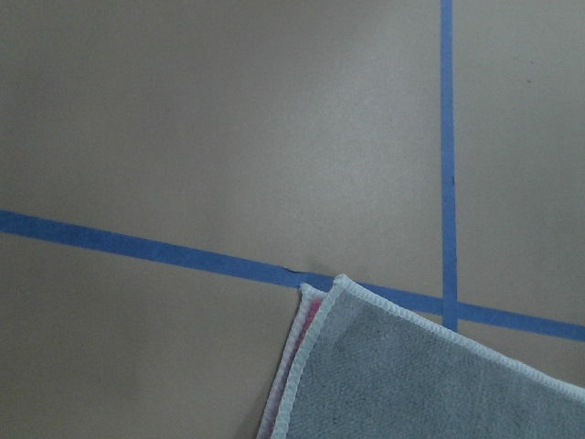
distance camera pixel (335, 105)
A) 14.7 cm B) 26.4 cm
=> B
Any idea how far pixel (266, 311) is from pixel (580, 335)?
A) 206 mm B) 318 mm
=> A
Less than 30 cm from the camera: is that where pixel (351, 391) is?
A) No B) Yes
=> B
